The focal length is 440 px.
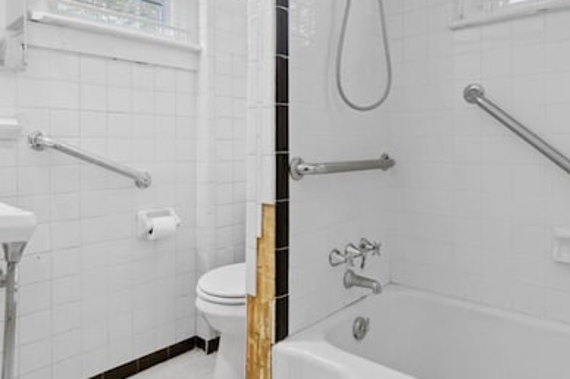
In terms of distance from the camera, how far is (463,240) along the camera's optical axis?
66.3 inches

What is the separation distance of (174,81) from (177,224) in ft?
2.19

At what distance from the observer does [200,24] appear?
6.98 feet

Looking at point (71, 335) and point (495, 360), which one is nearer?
point (495, 360)

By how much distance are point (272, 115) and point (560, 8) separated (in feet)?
3.34

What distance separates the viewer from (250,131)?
4.47ft

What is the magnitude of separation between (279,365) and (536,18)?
1.41m

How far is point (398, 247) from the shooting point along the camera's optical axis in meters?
1.86

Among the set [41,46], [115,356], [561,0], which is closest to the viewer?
[561,0]

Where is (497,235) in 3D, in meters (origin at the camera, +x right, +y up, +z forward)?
(0.78, -0.17, 1.60)

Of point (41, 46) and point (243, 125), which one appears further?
point (243, 125)

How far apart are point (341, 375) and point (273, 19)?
1016 millimetres

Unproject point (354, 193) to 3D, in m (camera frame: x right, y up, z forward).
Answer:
(0.27, -0.01, 1.66)

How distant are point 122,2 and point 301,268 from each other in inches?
56.2

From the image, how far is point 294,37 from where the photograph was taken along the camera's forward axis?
1337 millimetres

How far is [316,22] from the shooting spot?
142 centimetres

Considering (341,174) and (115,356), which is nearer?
(341,174)

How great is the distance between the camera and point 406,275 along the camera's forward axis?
185cm

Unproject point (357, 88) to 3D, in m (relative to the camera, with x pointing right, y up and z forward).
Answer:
(0.28, 0.38, 1.63)

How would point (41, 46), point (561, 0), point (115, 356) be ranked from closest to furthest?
point (561, 0)
point (41, 46)
point (115, 356)

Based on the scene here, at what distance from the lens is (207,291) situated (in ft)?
5.81

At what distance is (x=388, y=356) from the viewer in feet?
5.40

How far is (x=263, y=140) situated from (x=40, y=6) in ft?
3.58
